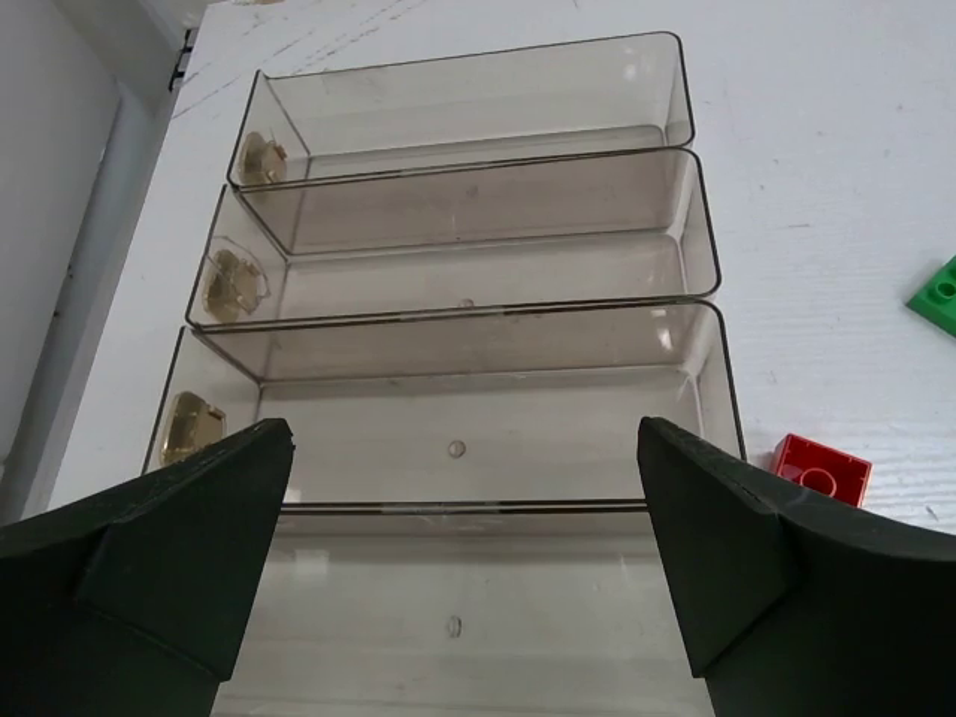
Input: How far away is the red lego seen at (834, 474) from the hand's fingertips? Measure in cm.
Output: I'd put it at 16.4 cm.
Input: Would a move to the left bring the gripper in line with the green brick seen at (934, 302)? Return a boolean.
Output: false
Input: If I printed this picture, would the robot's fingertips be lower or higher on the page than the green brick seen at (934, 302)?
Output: In the picture, the robot's fingertips appear lower than the green brick seen at (934, 302).
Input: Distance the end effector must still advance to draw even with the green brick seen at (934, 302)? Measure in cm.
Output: Around 10.5 cm to go.
